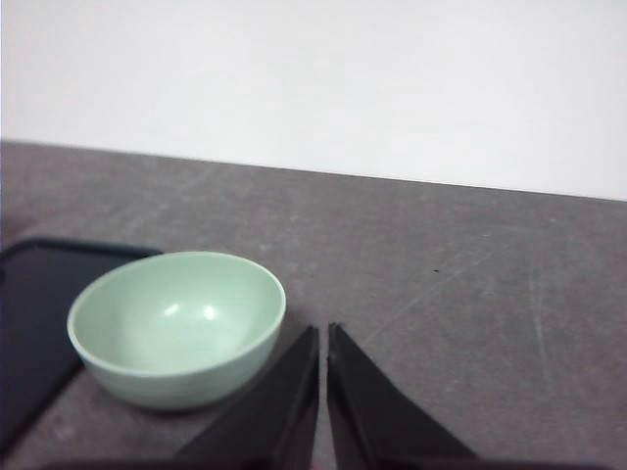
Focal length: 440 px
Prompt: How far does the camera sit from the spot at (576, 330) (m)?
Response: 0.384 metres.

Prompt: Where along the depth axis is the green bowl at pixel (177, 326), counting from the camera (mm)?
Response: 367 millimetres.

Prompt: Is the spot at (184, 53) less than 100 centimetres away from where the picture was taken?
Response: Yes.

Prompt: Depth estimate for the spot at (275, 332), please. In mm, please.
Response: 292 millimetres.

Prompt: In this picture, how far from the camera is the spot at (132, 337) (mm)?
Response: 340 millimetres.

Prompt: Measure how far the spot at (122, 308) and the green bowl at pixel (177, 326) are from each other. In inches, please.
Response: 1.9 inches.

